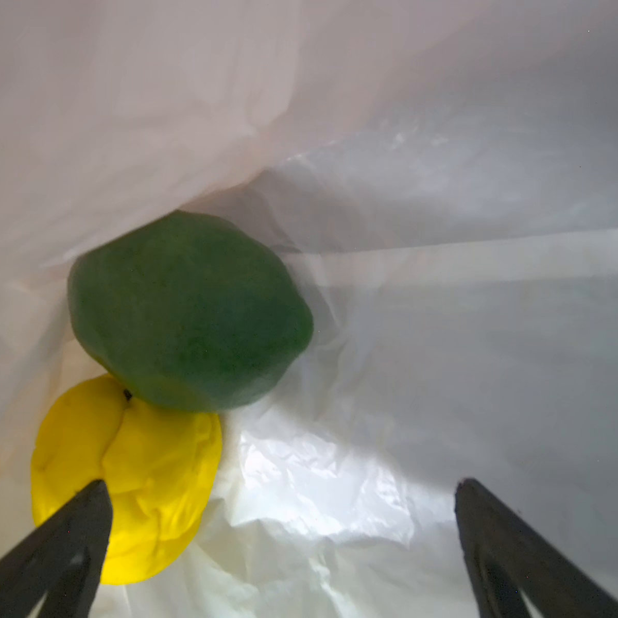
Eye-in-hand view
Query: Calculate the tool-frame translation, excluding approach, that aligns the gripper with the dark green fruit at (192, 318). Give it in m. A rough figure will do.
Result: Shift 0.03 m left and 0.03 m up.
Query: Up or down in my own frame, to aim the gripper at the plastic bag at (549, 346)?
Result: Shift up.
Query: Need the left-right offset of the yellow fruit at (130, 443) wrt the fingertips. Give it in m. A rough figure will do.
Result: From here, 0.06 m left.
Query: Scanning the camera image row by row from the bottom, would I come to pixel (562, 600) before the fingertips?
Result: Yes.
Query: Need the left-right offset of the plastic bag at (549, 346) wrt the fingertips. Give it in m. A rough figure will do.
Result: From here, 0.08 m right.
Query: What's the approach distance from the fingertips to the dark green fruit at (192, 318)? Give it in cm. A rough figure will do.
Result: That'd be 4 cm.
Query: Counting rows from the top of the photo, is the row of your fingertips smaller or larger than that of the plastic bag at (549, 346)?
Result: The row number is larger for the fingertips.
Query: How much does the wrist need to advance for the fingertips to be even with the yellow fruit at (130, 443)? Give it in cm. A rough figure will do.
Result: About 3 cm along the axis.
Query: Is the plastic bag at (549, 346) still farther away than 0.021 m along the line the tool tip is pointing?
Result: Yes
